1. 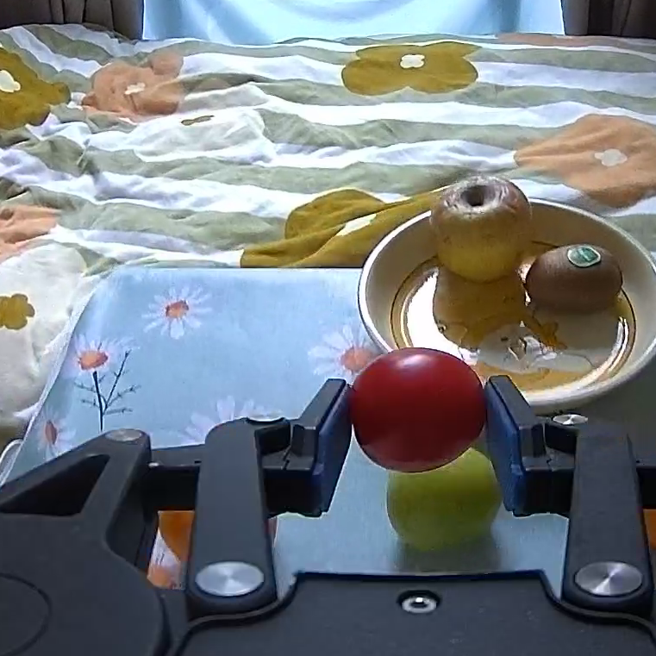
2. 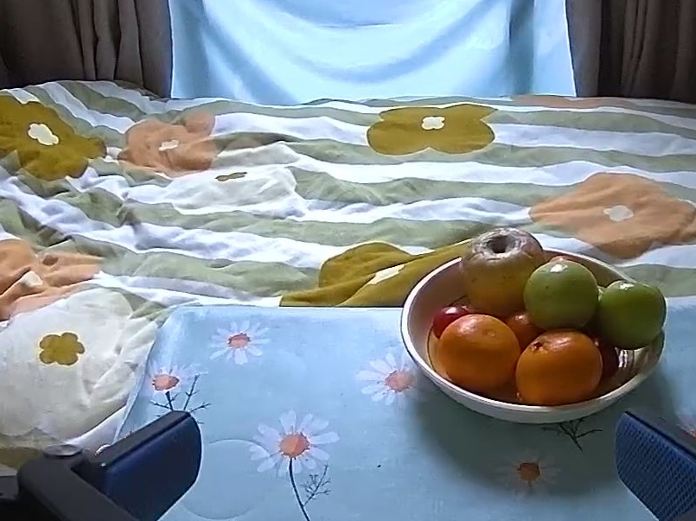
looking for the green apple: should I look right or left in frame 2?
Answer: Right.
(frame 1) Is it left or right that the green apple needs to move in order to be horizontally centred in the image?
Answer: Left.
